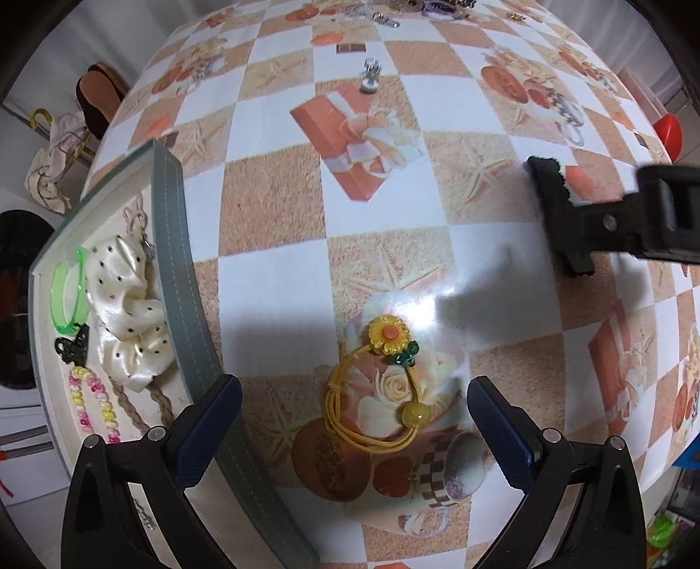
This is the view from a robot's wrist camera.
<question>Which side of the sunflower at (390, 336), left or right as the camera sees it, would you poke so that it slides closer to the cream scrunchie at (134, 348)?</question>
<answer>right</answer>
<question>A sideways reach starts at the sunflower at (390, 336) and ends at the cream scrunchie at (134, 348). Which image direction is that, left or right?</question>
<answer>left</answer>
